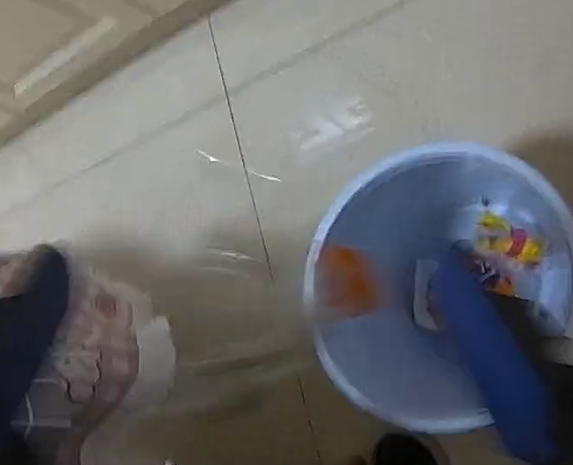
The estimated depth of pixel column 401, row 218 from the camera is 58.8 cm.
Seen from the camera, pixel column 562, row 140 lies at a depth of 63.9 cm.
The distance separating pixel column 301, row 367 and pixel column 562, row 140 is roughly 48.3 cm.
Between pixel column 544, row 256 and pixel column 58, row 135, the one closer to the camera is pixel column 544, row 256.
